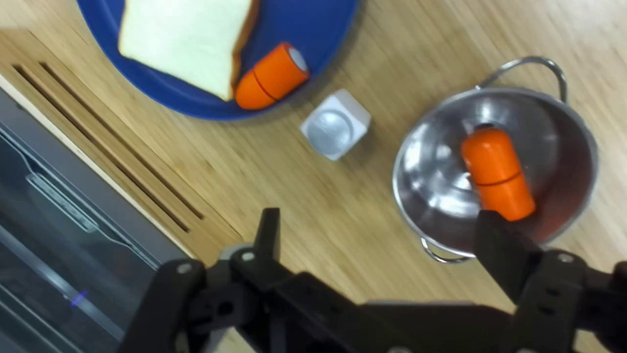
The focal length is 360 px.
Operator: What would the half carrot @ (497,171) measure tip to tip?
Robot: 7 cm.
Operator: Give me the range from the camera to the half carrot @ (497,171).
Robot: 25 cm.
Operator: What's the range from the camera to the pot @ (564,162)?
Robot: 25 cm.
